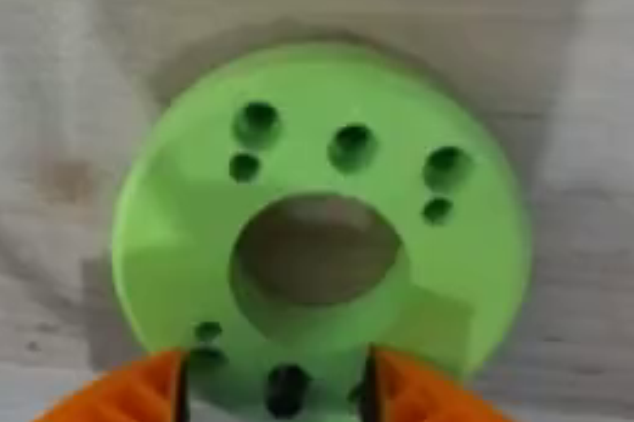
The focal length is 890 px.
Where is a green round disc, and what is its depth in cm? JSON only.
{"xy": [310, 120], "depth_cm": 17.4}
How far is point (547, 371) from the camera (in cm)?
22.5
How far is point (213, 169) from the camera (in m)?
0.180
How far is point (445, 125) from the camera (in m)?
0.173
